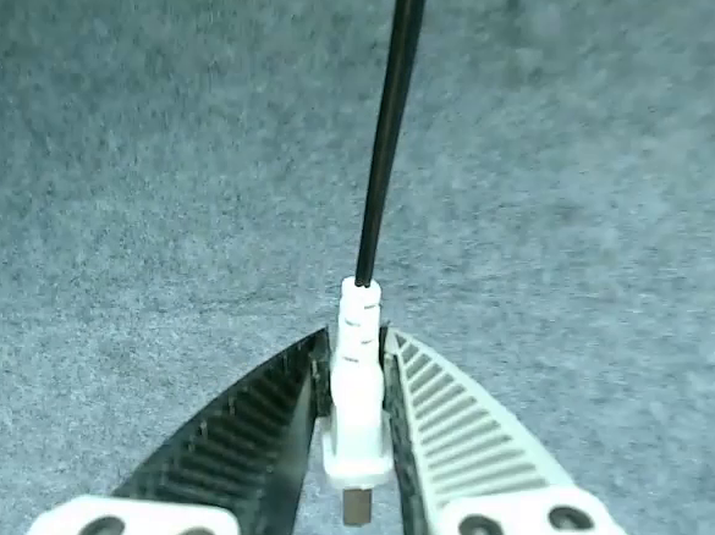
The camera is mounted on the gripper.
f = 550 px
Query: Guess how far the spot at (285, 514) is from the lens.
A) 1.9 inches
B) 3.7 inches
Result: B
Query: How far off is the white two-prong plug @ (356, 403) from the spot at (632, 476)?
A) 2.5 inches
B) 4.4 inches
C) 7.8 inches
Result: C
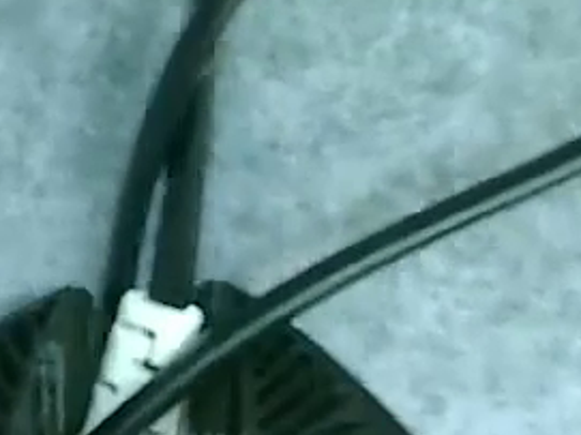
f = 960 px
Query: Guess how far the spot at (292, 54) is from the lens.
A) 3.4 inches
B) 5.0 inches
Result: B
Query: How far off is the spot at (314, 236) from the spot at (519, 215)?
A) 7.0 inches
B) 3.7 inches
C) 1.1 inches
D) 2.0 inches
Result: C
